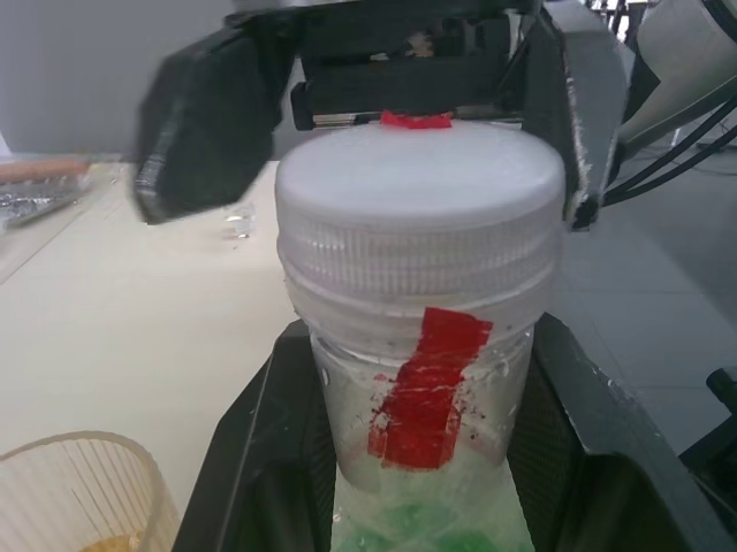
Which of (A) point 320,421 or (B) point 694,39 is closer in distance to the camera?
(A) point 320,421

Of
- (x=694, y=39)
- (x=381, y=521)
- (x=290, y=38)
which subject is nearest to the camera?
(x=381, y=521)

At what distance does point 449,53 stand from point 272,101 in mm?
45

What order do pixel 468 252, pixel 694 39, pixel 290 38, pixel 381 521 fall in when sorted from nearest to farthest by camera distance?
1. pixel 468 252
2. pixel 381 521
3. pixel 290 38
4. pixel 694 39

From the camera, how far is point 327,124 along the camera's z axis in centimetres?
12.8

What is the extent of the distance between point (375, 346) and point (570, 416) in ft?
0.084

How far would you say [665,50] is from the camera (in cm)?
23.7

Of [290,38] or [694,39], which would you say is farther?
[694,39]

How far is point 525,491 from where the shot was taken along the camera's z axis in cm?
6.8

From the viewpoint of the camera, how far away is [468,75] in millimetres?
112

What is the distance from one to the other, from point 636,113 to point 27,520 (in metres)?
0.338

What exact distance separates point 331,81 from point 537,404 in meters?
0.095

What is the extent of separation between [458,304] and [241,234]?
42.1 centimetres

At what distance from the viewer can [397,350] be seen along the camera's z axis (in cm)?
5.5

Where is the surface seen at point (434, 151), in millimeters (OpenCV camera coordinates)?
(9, -17, 60)

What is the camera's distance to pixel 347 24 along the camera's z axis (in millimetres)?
109

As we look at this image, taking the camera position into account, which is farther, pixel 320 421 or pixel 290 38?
pixel 290 38

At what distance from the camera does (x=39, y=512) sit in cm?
14.8

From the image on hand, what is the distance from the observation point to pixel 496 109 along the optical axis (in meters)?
0.115

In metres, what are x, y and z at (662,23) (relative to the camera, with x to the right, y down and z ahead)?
(0.155, -0.134, 0.236)

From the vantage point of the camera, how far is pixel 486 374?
0.058m

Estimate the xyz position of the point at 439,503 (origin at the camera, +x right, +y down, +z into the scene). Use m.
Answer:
(0.011, 0.035, 0.070)
